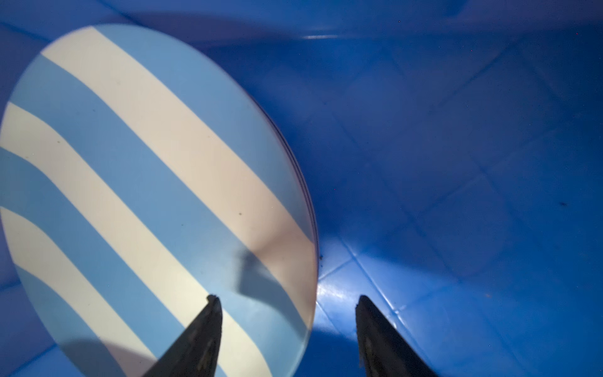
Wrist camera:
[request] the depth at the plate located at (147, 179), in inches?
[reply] 4.1 inches
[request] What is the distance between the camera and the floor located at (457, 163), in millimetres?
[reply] 98 millimetres
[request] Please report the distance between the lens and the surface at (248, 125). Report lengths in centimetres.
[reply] 8.4 centimetres
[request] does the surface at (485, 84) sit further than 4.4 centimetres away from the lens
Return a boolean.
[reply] true
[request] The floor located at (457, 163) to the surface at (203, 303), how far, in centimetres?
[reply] 13.9 centimetres
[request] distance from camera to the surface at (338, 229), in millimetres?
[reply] 119 millimetres
